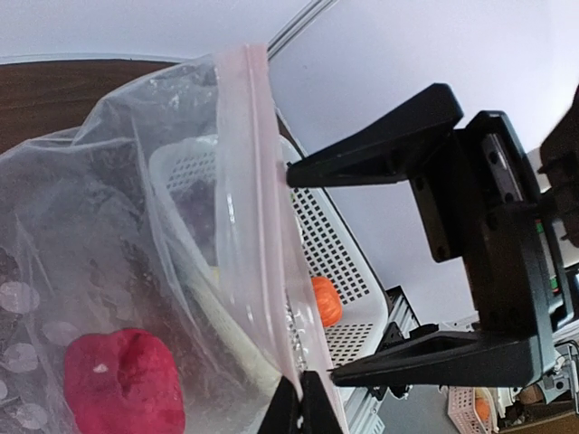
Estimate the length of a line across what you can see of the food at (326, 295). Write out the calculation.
Physical size ≈ 7.4 cm
Opposite edges: (321, 277), (334, 324)
Size in the image = √((334 - 321)² + (324 - 277)²) = 49 px
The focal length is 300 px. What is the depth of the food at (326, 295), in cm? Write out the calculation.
Depth = focal length · physical size / size in the image = 300 · 7.4 / 49 = 45.3 cm
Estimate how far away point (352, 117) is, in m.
0.676
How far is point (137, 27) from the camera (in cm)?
40.9
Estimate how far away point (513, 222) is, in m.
0.092
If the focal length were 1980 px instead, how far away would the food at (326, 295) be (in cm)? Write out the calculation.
Depth = focal length · physical size / size in the image = 1980 · 7.4 / 49 = 299.0 cm
